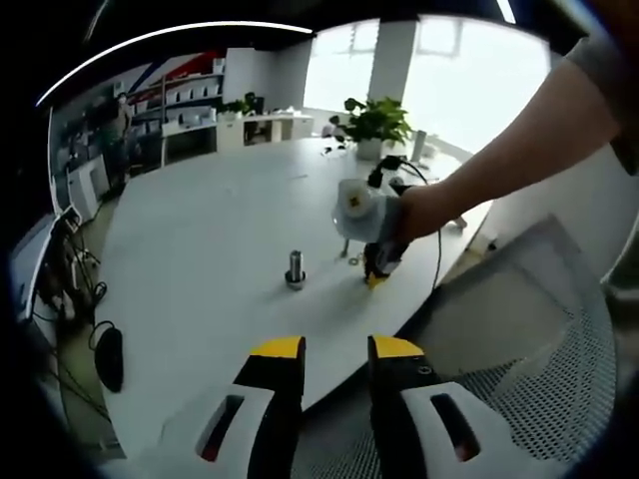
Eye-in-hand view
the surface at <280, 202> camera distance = 0.559 meters.
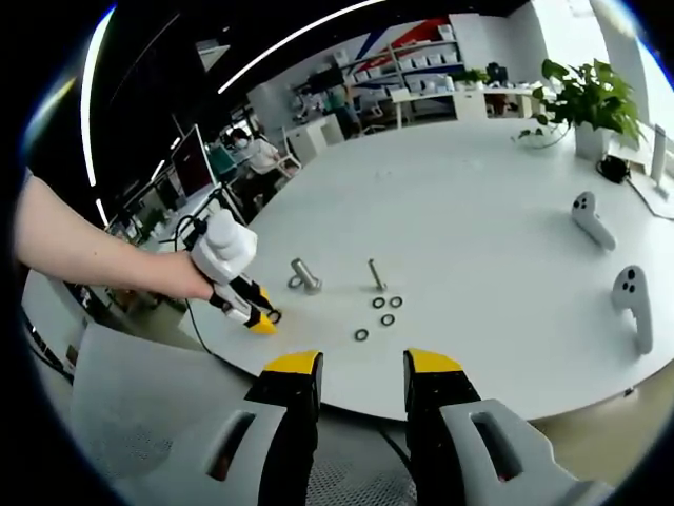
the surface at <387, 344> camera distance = 0.256 meters.
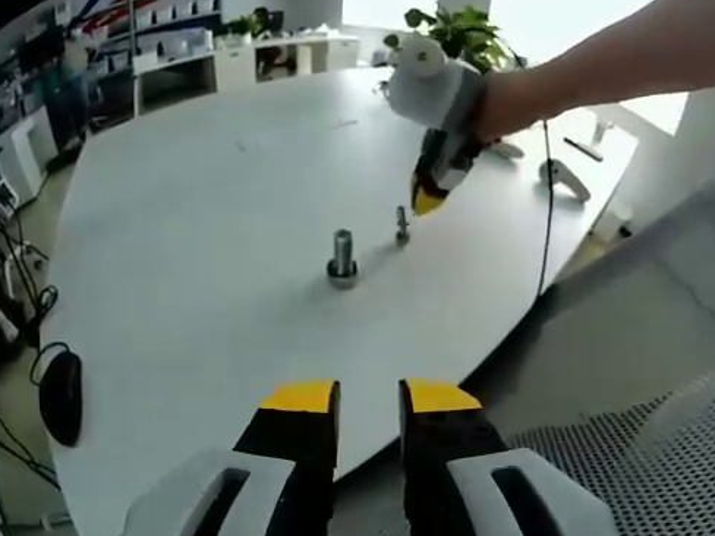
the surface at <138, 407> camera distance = 0.229 meters.
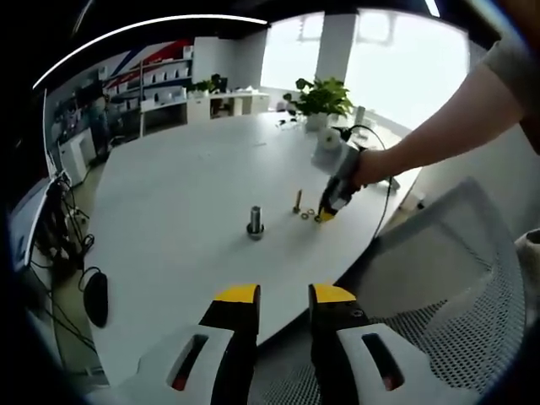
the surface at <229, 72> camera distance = 4.164 meters.
